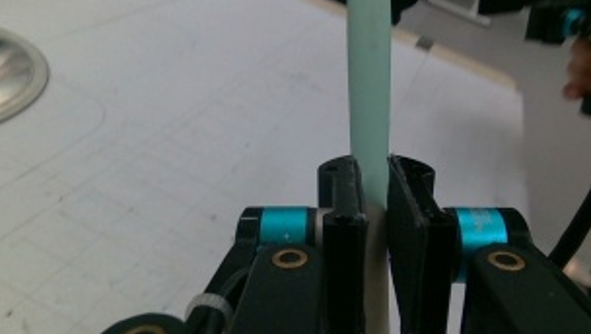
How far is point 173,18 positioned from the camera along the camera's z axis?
1.332 feet

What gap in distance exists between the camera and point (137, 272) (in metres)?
0.196

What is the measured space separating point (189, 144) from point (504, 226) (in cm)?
22.4

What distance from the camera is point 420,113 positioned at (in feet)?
1.237

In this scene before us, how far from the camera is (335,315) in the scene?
0.255 ft

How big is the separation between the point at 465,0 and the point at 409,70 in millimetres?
3414

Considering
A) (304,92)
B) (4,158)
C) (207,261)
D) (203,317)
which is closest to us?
(203,317)

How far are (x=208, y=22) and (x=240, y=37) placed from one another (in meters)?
0.038

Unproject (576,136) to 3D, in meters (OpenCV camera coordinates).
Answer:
(1.395, -0.150, 1.979)

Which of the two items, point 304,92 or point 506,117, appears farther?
point 506,117

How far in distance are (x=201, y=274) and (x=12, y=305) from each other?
2.87 inches

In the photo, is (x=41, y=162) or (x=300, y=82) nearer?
(x=41, y=162)

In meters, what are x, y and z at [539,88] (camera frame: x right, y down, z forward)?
(1.436, -0.464, 2.368)

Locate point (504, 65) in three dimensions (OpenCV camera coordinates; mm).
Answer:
(1299, -635, 2523)

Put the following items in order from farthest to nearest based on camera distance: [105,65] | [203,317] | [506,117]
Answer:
[506,117]
[105,65]
[203,317]

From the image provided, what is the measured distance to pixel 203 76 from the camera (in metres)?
0.338

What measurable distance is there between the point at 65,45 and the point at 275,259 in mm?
324

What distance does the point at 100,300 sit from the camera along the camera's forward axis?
0.602ft

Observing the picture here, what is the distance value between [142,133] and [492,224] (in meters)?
0.237

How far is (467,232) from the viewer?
76 millimetres

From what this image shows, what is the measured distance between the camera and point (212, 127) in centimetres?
29.2

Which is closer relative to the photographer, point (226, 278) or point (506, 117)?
point (226, 278)

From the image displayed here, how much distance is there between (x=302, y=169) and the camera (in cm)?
27.8
